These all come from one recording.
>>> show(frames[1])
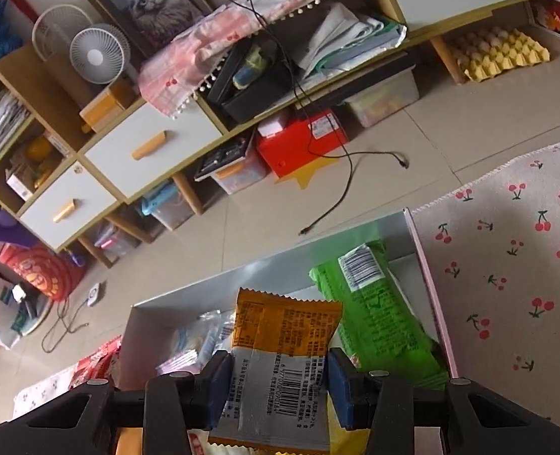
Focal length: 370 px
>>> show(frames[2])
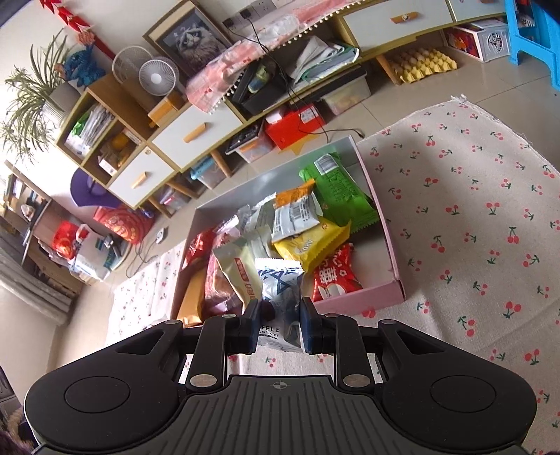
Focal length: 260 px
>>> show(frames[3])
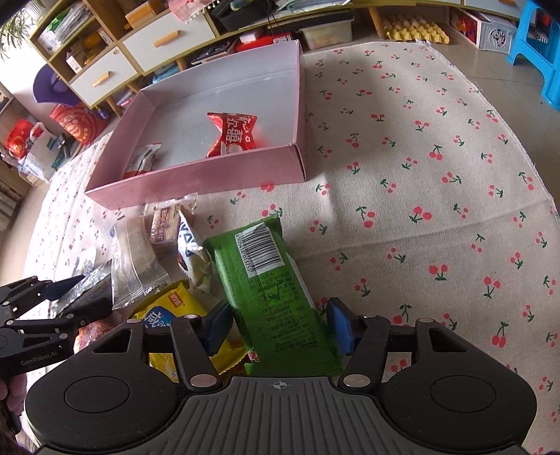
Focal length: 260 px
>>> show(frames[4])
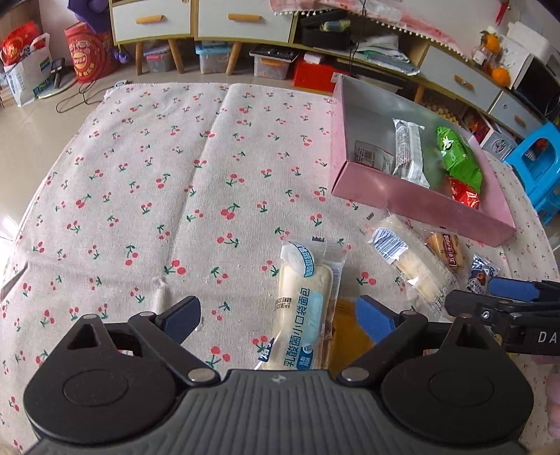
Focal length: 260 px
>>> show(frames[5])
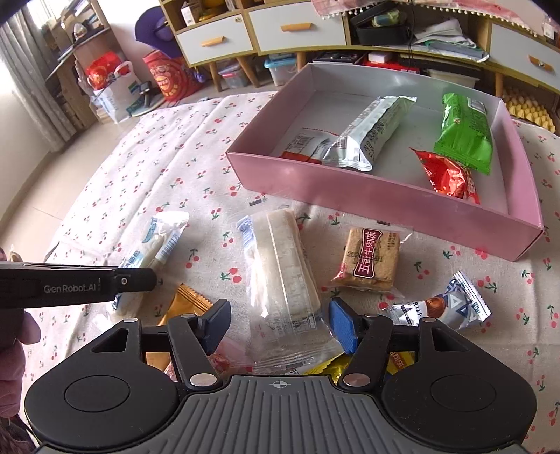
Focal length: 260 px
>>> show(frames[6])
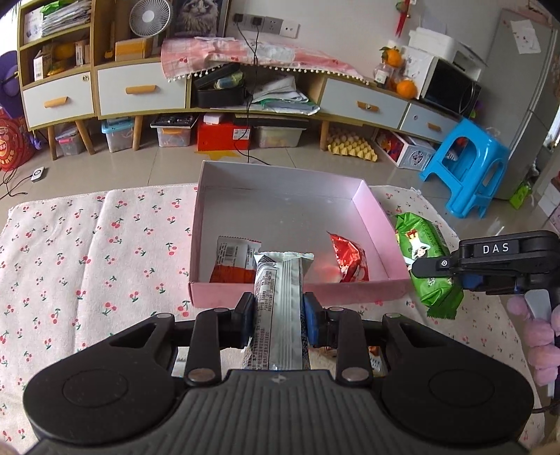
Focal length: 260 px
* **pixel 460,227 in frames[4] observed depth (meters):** 0.243
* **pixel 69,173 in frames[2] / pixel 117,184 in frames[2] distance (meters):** 0.593
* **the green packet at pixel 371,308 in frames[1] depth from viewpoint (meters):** 0.199
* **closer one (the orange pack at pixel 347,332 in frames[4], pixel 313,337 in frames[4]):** pixel 313,337 in frames[4]
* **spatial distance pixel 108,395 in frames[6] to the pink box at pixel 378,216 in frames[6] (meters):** 0.371
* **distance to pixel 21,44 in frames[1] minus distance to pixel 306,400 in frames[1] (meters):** 0.766
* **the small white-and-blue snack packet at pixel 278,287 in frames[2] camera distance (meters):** 0.136
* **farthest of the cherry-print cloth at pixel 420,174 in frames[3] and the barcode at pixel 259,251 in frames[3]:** cherry-print cloth
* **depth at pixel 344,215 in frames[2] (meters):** 0.242
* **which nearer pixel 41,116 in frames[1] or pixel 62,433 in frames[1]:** pixel 62,433 in frames[1]
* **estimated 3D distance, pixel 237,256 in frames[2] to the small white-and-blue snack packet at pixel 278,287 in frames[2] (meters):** 0.137
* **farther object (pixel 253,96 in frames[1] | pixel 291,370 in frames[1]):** pixel 253,96 in frames[1]
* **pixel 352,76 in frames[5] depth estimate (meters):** 0.270
